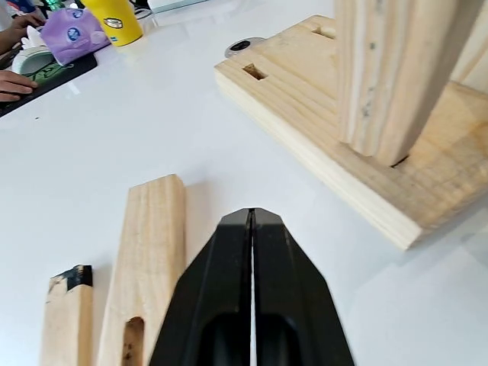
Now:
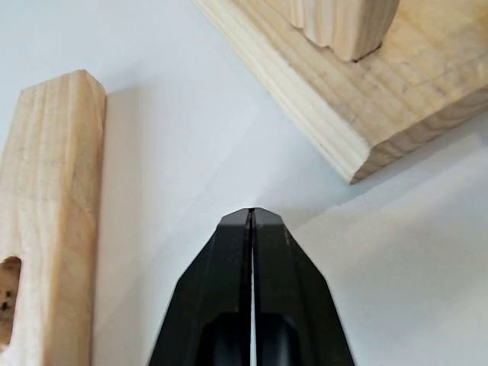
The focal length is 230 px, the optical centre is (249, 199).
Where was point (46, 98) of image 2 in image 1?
[150, 196]
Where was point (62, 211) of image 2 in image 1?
[170, 282]
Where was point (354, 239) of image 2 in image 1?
[386, 306]
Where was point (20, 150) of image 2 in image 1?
[135, 235]
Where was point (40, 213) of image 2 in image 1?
[155, 284]
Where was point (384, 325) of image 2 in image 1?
out of view
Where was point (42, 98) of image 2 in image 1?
[147, 196]
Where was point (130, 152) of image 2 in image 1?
[204, 232]
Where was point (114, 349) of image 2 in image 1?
out of view
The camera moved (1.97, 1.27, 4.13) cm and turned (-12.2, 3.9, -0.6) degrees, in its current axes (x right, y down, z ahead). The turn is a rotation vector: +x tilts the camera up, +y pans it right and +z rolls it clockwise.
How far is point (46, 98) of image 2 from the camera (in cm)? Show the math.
In image 1: (150, 196)
Lens distortion: small
Corrected for the turn = (150, 196) rotated by (12.2, -3.9, 0.6) degrees = (128, 144)
Parallax in x = 128 - 46 = 82 px
Pixels from centre = 128 - 249 = -121 px
Depth = (focal length · move right - pixels from centre · move ahead) / parallax = (230 · 1.97 - (-121) · 4.13) / 82 = (453.1 - (-499.73)) / 82 = 952.83 / 82 = 11.6 cm
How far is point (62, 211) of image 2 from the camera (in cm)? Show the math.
In image 1: (170, 282)
Lens distortion: small
Corrected for the turn = (170, 282) rotated by (12.2, -3.9, 0.6) degrees = (156, 230)
Parallax in x = 156 - 62 = 94 px
Pixels from centre = 156 - 249 = -93 px
Depth = (focal length · move right - pixels from centre · move ahead) / parallax = (230 · 1.97 - (-93) · 4.13) / 94 = (453.1 - (-384.09)) / 94 = 837.19 / 94 = 8.9 cm
